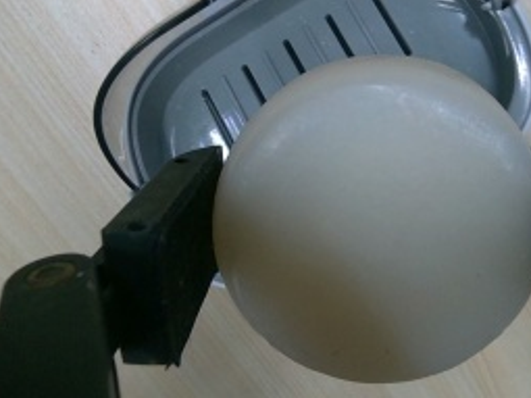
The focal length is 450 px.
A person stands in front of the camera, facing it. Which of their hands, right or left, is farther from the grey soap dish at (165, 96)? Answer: Left.
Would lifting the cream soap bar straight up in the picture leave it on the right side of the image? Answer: Yes.
